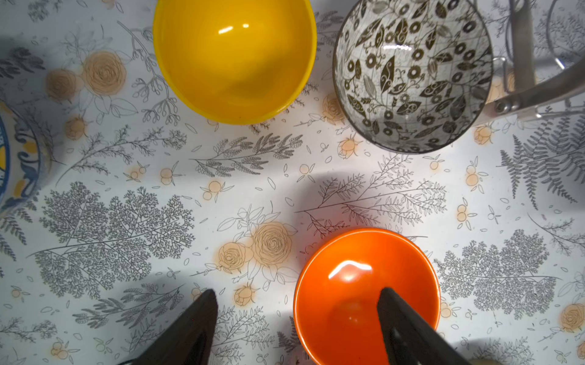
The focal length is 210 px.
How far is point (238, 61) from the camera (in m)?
0.185
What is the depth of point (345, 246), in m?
0.192
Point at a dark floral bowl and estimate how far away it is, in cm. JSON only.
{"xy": [412, 72], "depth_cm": 19.2}
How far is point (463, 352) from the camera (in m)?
0.221
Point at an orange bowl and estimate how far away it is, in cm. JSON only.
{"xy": [345, 268], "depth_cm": 20.6}
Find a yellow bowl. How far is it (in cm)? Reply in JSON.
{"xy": [233, 57], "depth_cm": 18.3}
